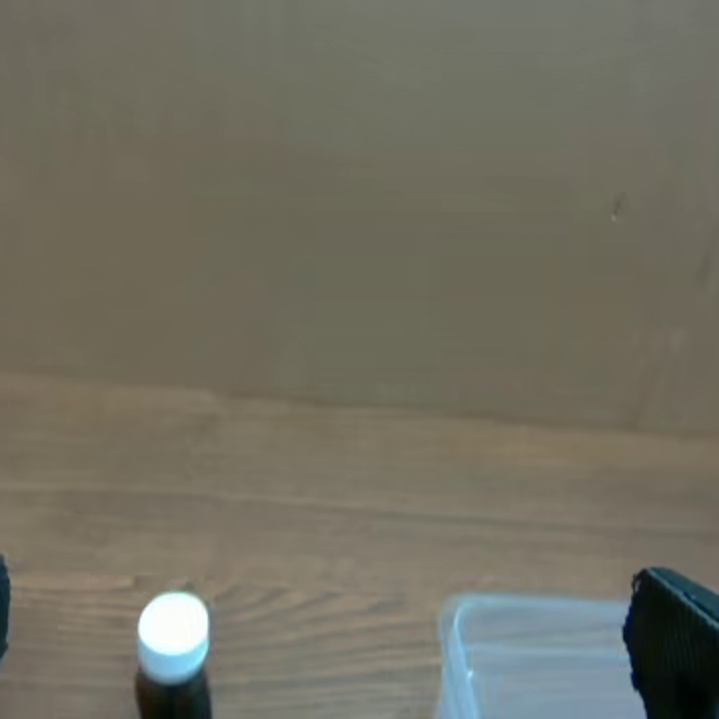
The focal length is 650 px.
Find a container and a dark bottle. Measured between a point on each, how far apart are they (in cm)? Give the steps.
Container: at (534, 648), depth ≈ 33.6 cm
Dark bottle: at (174, 630), depth ≈ 27.0 cm
Difference across the image ≈ 17.7 cm
Depth difference = 33.6 - 27.0 = 6.6 cm
Straight-line distance = √(difference across the image² + depth difference²) = √(17.7² + 6.6²) = 18.9 cm
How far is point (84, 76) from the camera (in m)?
0.516
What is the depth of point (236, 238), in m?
0.582
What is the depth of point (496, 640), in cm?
33.0
